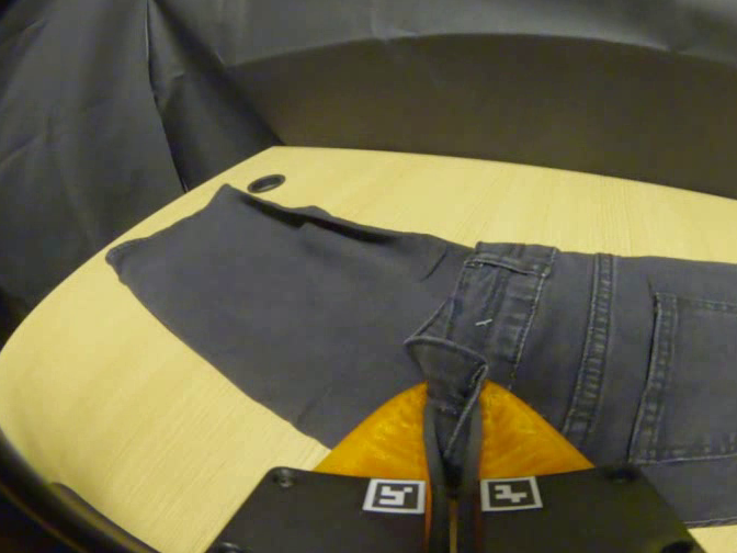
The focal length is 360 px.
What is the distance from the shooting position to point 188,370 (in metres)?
0.233

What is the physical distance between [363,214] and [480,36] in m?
0.252

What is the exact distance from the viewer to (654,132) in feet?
0.844

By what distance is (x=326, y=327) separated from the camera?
9.36 inches

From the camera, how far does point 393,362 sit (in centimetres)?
20.3

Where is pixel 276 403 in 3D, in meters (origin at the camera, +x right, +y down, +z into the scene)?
(-0.059, 0.087, 0.198)

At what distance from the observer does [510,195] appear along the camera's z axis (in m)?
0.342

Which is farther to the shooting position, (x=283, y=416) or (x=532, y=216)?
(x=532, y=216)

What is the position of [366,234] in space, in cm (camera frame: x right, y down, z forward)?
(-0.2, -4.0, 29.6)

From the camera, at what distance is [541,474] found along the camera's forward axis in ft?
0.237

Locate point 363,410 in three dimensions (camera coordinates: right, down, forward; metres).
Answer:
(-0.006, 0.083, 0.180)

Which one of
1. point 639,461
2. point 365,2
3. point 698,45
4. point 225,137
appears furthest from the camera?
point 225,137

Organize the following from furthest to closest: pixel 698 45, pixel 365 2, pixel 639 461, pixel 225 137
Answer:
pixel 225 137, pixel 365 2, pixel 698 45, pixel 639 461

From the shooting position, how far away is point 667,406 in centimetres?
11.8

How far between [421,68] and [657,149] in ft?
0.985

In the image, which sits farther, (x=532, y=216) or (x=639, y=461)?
(x=532, y=216)

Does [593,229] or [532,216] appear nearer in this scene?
[593,229]

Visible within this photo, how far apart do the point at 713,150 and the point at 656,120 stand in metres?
0.087

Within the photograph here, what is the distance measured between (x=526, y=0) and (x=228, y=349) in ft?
1.447

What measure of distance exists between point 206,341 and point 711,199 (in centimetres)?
56.1

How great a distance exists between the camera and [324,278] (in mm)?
278

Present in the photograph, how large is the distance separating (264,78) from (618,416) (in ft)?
2.049

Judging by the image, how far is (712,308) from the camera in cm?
14.8
